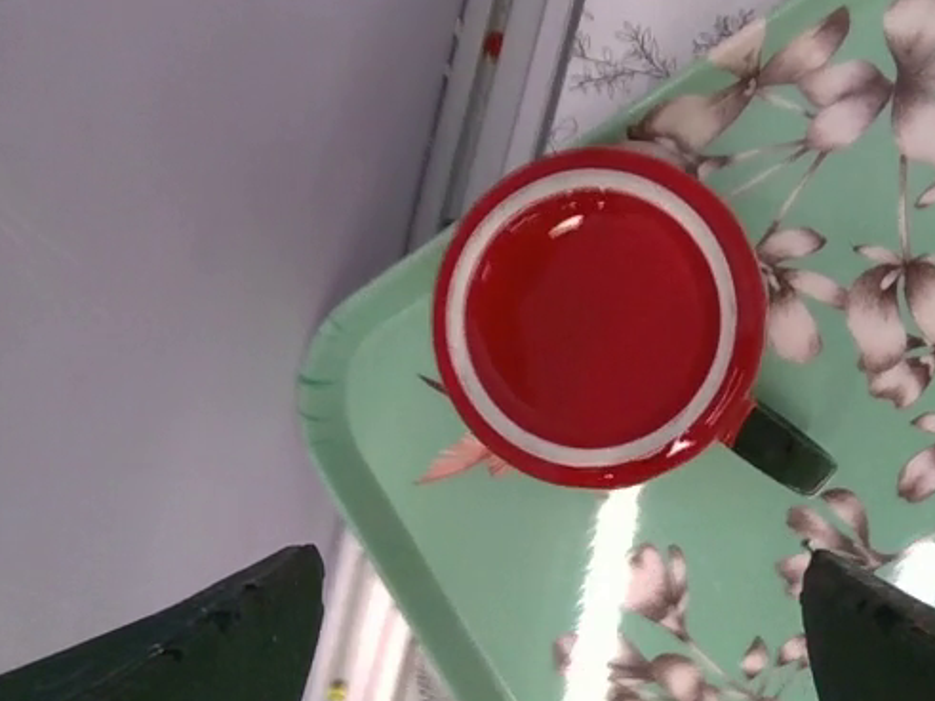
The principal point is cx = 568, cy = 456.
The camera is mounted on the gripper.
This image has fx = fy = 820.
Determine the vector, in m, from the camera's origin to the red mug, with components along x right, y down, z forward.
(0.008, -0.040, 0.191)
